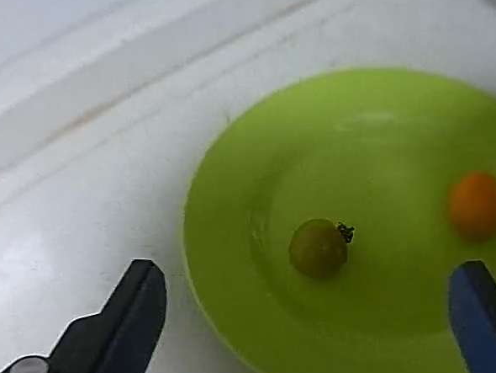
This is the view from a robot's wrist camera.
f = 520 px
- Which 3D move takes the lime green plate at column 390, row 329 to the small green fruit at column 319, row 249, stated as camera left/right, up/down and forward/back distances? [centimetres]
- Left by 3.4 cm, up by 3.8 cm and forward by 1.0 cm.
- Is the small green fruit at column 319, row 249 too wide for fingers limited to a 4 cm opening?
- No.
